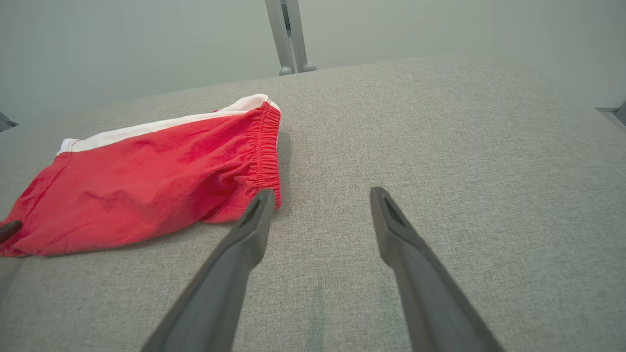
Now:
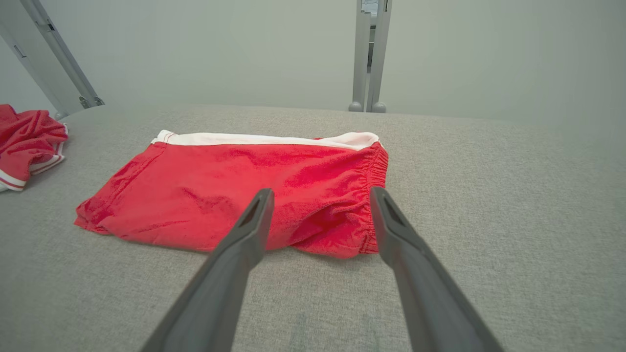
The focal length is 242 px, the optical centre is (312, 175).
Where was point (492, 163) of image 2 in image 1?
[396, 99]
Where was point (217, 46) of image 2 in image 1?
[122, 36]
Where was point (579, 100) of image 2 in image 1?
[493, 23]
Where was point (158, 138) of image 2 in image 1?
[62, 148]
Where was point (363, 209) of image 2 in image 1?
[250, 169]
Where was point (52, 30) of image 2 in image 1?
out of view
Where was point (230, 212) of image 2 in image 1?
[130, 204]
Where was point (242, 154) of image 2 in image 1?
[145, 144]
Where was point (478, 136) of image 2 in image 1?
[386, 77]
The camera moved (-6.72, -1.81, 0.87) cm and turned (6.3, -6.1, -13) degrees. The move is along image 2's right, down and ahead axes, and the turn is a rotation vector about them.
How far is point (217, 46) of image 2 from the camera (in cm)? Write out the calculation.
Match in image 1: (122, 36)
Lens distortion: too large to triangulate
Depth by eye ≈ 68.2 cm
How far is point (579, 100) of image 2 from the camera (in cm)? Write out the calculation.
Match in image 1: (493, 23)
Lens distortion: too large to triangulate
Depth by eye ≈ 57.1 cm
